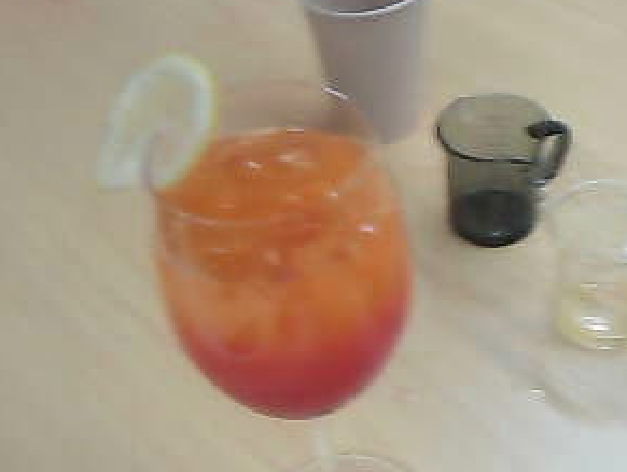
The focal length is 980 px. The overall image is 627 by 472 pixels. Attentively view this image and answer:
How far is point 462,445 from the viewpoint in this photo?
43.3 centimetres

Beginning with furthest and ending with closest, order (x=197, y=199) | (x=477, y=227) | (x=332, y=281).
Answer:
1. (x=477, y=227)
2. (x=197, y=199)
3. (x=332, y=281)

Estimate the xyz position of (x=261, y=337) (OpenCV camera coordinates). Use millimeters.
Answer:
(-14, 28, 270)

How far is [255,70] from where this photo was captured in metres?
0.684

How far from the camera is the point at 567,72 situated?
0.634 m

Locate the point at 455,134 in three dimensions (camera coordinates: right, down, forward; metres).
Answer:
(0.075, -0.054, 0.518)

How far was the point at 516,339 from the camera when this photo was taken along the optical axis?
1.555 feet

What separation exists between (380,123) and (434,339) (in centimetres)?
16.4

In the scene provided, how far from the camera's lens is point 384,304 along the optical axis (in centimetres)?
28.0

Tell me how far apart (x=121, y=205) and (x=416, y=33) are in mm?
199

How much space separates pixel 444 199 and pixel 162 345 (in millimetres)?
178

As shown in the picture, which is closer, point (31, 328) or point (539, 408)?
point (539, 408)

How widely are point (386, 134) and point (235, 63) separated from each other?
145 mm

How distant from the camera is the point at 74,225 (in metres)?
0.588

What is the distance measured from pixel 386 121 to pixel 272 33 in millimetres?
160

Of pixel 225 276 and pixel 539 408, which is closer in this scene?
pixel 225 276

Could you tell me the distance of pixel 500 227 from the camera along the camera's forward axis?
516 millimetres

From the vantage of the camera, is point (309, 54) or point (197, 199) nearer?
point (197, 199)

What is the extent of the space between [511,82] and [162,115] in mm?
388

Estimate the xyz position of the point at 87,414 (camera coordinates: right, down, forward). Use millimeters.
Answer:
(-108, 86, 479)

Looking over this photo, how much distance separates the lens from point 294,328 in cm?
26.8

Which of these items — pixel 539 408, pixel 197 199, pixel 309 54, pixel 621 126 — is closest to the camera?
pixel 197 199

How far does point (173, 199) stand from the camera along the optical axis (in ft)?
0.956
